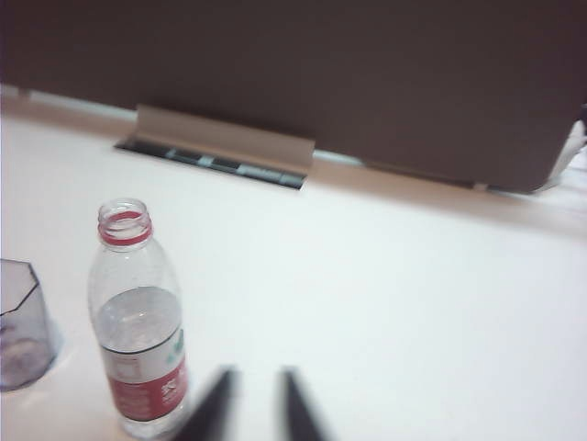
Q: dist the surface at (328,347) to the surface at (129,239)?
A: Approx. 278 millimeters.
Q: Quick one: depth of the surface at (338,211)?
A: Approx. 700 millimeters.
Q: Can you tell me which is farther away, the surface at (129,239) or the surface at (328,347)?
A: The surface at (328,347).
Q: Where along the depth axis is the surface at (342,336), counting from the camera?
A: Approx. 487 millimeters.
